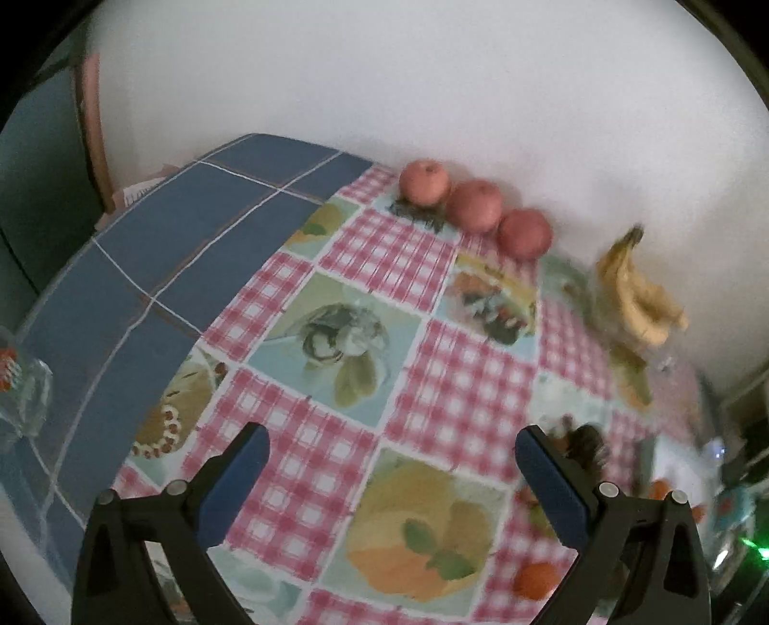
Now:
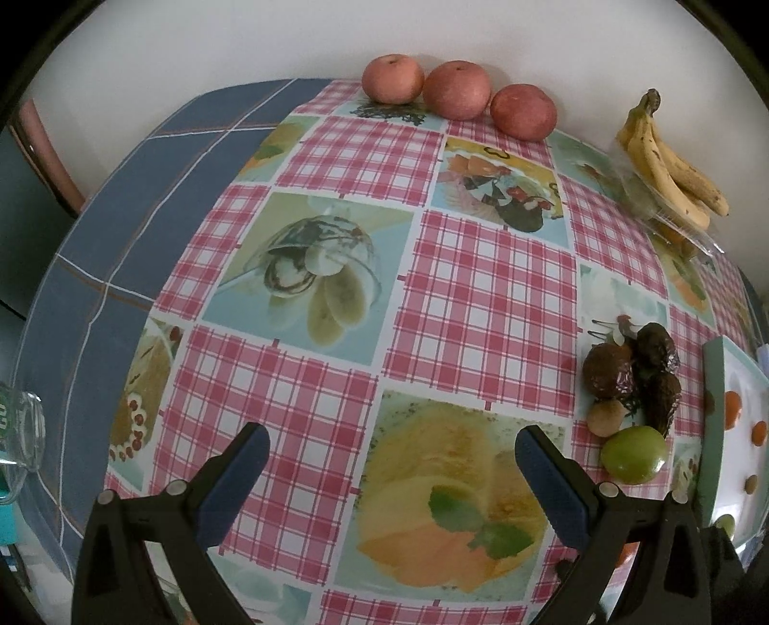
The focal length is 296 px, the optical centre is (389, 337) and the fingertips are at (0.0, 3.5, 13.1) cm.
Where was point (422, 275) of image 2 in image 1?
[420, 368]
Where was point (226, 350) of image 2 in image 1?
[266, 394]
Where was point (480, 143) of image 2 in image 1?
[483, 260]
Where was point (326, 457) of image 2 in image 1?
[334, 487]
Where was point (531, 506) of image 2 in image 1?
[474, 544]
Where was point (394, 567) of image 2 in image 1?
[369, 574]
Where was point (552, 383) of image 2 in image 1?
[502, 459]
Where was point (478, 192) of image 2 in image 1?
[472, 308]
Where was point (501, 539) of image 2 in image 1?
[450, 564]
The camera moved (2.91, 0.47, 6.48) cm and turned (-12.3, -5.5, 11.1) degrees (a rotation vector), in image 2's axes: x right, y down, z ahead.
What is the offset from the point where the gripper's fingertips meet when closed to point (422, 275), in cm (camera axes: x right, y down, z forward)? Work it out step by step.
In image 1: (420, 368)
Lens distortion: small
With the camera's turn undone = (420, 368) rotated by (12.3, 5.5, -11.1) degrees = (448, 295)
Disparity in x = 448 - 422 = 26 px
Pixels from centre = 448 - 389 = 59 px
Depth = (focal length * move right - pixels from centre * move ahead) / disparity = (296 * 2.91 - 59 * 6.48) / 26 = (861.36 - 382.32) / 26 = 479.04 / 26 = 18.4 cm
Right of the camera ~ 2.1 cm
Down from the camera ~ -4.0 cm
From the fingertips = (right, down, depth) - fingertips = (2.1, -4.0, 18.4) - (0.0, 3.5, 13.1) = (2.1, -7.5, 5.3) cm
Between the fingers? no
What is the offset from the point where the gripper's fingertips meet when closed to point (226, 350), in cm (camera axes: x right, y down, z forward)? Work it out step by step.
In image 1: (266, 394)
Lens distortion: too large to triangulate
Depth ~ 15.5 cm
Right of the camera ~ -9.6 cm
Down from the camera ~ 0.8 cm
From the fingertips = (right, down, depth) - fingertips = (-9.6, 0.8, 15.5) - (0.0, 3.5, 13.1) = (-9.6, -2.7, 2.4) cm
Between the fingers? no
